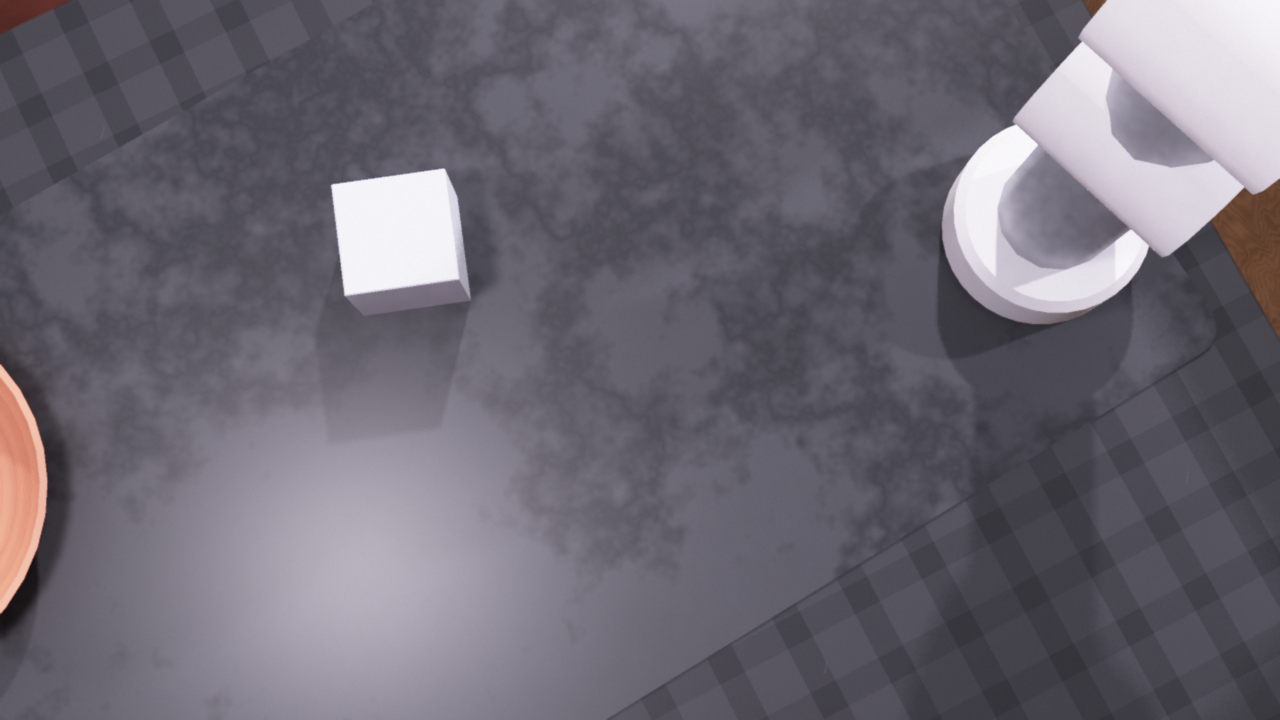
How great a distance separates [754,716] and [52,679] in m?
0.29

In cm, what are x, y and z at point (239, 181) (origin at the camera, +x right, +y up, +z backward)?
(-17.4, 7.7, -70.1)

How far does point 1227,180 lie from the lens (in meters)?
0.50

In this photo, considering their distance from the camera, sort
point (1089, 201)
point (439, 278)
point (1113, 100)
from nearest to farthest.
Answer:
point (1113, 100) → point (1089, 201) → point (439, 278)

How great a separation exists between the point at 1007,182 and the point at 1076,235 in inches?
2.39

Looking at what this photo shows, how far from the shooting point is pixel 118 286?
0.69m

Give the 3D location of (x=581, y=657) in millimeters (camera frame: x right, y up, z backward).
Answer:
(-24, -123, -671)

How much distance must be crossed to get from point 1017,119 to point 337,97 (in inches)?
12.21

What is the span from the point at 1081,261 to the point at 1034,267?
1.9cm

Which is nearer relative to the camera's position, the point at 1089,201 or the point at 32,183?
the point at 1089,201

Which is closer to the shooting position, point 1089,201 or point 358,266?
point 1089,201

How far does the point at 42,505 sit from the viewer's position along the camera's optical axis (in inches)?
25.57

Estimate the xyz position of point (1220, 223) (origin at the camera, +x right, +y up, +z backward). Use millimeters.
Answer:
(387, 91, -1078)

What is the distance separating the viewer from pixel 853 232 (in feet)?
2.29

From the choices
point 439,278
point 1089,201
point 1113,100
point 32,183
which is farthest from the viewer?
point 32,183

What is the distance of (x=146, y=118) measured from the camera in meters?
0.71

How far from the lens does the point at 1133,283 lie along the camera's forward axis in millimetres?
694

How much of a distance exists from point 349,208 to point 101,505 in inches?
6.55

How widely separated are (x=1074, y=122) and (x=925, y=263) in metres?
0.18

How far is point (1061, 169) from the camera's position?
1.861 feet

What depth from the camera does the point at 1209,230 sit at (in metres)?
0.70

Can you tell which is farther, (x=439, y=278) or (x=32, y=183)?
(x=32, y=183)

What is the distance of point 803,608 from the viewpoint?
2.214 feet
